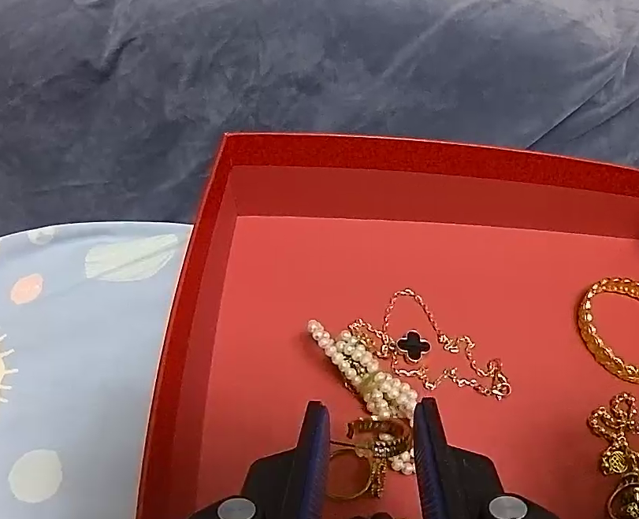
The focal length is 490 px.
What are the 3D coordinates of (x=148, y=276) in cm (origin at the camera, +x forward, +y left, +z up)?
(21.5, 7.9, -0.7)

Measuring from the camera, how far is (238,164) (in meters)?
0.22

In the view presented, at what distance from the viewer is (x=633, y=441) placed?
0.16 m

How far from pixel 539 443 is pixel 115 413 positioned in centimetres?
16.5

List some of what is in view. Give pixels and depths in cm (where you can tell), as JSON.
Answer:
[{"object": "gold cuff bangle", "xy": [629, 339]}, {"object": "pearl strand", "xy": [368, 371]}, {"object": "black clover pendant", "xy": [415, 345], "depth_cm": 19.2}, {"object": "blue-grey cover", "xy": [372, 5], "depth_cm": 53.8}, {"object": "red tray", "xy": [183, 367], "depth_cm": 15.2}]

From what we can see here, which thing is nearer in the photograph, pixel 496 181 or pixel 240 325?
pixel 240 325

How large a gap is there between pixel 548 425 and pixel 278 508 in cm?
13.6

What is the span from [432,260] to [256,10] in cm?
45.6

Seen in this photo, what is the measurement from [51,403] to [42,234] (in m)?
0.10

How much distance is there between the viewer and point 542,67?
0.55 metres

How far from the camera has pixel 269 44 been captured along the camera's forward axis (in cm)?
55.6

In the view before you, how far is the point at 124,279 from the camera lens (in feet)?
0.70

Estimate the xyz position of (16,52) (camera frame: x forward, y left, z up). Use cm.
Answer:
(54.4, 43.1, 29.5)

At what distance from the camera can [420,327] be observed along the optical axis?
0.662 feet

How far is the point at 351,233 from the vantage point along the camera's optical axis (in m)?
0.23

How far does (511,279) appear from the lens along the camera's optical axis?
0.721 feet

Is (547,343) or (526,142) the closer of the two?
(547,343)

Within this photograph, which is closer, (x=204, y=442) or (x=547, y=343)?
(x=204, y=442)
